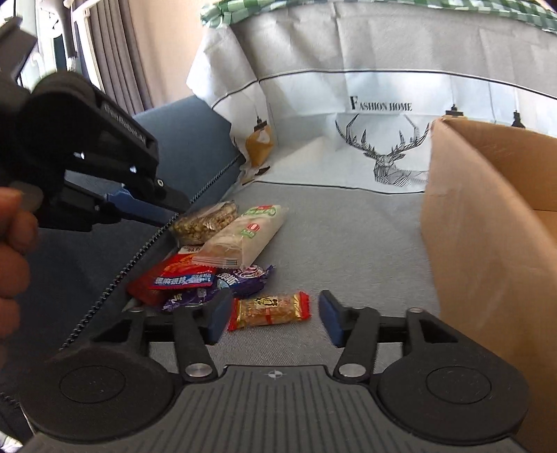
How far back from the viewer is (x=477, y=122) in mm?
192

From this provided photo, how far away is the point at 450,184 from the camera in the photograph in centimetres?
17.1

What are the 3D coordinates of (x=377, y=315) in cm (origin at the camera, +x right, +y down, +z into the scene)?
(3.7, 3.0, 8.7)

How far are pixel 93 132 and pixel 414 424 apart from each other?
0.518 feet

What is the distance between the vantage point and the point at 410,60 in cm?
37.7

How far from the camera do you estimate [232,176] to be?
469mm

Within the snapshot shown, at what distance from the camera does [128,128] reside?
11.4 cm

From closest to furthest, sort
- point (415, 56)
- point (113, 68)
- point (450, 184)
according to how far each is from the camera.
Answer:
point (450, 184) → point (415, 56) → point (113, 68)

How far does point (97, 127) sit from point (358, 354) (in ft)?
0.47

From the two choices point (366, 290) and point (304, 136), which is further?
point (304, 136)

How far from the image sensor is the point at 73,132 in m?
0.09

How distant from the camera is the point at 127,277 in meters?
0.24

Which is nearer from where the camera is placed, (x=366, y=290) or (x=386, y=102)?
(x=366, y=290)

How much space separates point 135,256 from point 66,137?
189 mm

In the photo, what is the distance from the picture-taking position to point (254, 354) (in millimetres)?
186

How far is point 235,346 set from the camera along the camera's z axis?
7.63 inches

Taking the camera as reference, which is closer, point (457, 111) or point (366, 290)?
point (366, 290)

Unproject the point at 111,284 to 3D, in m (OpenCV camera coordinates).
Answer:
(-0.167, 0.051, 0.222)

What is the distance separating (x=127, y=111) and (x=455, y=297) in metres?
0.95

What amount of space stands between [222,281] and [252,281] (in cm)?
2.8

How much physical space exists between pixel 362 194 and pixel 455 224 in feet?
0.64

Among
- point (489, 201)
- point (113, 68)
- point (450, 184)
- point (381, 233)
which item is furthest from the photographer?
point (113, 68)

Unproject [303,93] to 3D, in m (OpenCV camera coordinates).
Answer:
(0.052, -0.272, 0.450)
